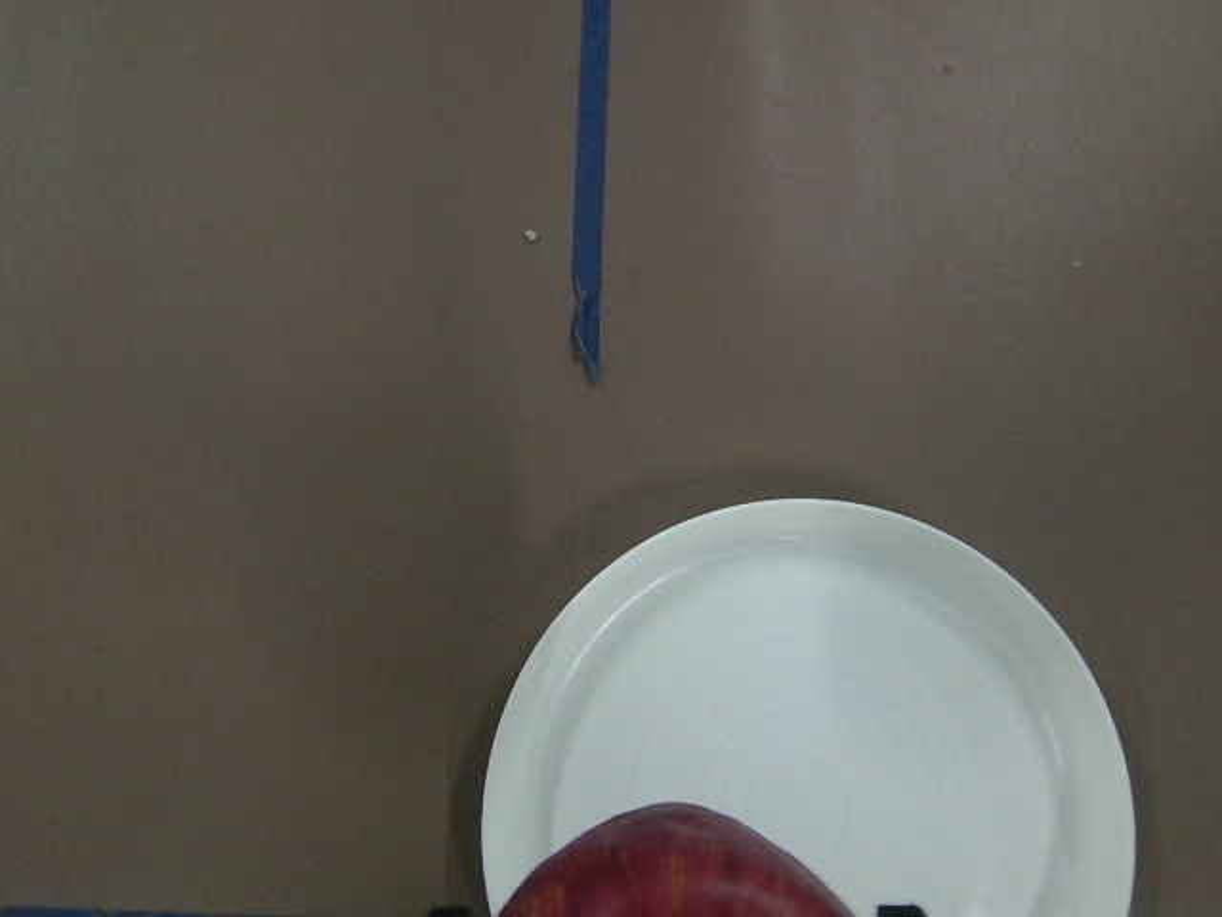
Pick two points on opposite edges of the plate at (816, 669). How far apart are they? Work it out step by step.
Real span ≈ 17.4 cm
Edge pixels: (506, 708), (1106, 708)
Span in pixels = 1106 - 506 = 600 px
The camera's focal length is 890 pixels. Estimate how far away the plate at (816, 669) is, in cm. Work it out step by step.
Distance from the camera = focal length * real span / span in pixels = 890 * 17.4 / 600 = 25.8 cm
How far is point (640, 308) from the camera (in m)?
0.286
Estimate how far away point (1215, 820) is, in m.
0.269
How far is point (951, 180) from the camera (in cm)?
29.4
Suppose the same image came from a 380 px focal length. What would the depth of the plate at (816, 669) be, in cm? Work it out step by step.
Distance from the camera = focal length * real span / span in pixels = 380 * 17.4 / 600 = 11.0 cm
